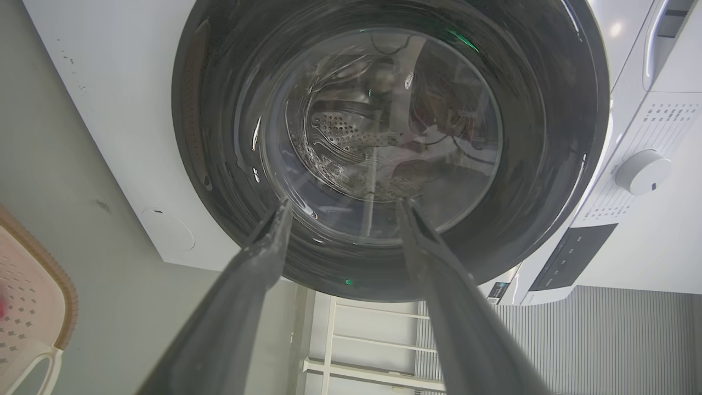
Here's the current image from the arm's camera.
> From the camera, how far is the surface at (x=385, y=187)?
43.3 centimeters
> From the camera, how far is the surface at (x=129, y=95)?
36.6 centimeters
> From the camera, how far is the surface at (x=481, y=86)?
28.3 centimeters
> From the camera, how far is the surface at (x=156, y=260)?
57.5 centimeters
